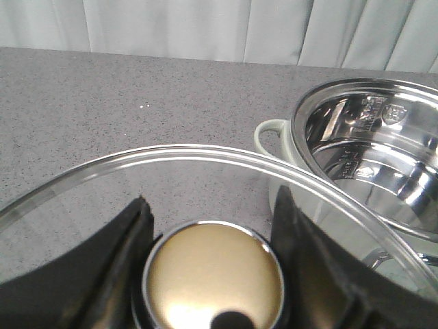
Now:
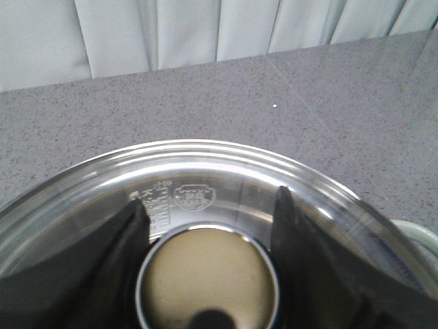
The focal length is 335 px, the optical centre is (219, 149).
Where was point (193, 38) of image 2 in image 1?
[374, 49]
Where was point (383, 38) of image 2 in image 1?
out of view
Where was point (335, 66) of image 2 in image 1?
out of view
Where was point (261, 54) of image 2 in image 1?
[422, 72]
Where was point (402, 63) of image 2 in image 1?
out of view
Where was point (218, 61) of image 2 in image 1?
[387, 70]
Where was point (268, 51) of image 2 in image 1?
[429, 71]
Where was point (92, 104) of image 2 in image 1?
[298, 79]
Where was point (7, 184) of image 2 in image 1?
[254, 108]
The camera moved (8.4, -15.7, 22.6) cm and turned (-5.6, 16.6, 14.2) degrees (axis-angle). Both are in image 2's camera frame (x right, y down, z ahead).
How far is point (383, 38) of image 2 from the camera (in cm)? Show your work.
Same point in image 1: out of view, so can't triangulate
Estimated depth ≈ 63.2 cm
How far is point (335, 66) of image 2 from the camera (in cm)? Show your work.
Same point in image 1: out of view, so can't triangulate
Estimated depth ≈ 55.5 cm
